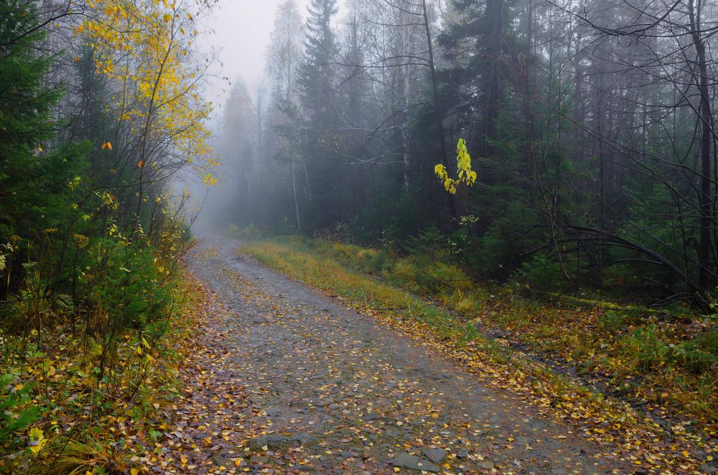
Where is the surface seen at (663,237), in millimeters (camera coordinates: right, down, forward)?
(6613, -7, 8930)

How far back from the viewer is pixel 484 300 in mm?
10578

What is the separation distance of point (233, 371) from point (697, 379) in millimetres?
6337

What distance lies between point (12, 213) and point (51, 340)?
6.07 ft

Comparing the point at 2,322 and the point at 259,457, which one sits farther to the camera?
the point at 2,322

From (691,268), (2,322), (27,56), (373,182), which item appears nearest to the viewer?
(2,322)

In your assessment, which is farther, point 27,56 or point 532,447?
point 27,56

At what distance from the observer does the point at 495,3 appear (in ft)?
44.5

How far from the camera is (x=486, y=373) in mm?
6270

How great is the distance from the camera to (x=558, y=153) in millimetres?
10664

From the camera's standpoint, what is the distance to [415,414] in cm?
480

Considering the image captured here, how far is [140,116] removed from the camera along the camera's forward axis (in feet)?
39.6

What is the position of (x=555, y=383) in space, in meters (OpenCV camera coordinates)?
(2.78, 2.07, 5.82)

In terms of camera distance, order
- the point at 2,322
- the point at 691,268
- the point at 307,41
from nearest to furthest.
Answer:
1. the point at 2,322
2. the point at 691,268
3. the point at 307,41

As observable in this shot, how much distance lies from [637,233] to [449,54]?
30.8 feet

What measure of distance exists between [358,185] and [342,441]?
21.7 metres

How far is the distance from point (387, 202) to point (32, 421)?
1756 centimetres

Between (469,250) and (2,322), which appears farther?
(469,250)

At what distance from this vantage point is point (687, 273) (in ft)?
24.0

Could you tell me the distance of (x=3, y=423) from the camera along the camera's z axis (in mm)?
3135

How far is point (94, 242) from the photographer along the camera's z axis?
6.46 meters

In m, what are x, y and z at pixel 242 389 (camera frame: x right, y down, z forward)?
(-1.52, 1.97, 5.34)

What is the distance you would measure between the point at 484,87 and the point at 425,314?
9117mm
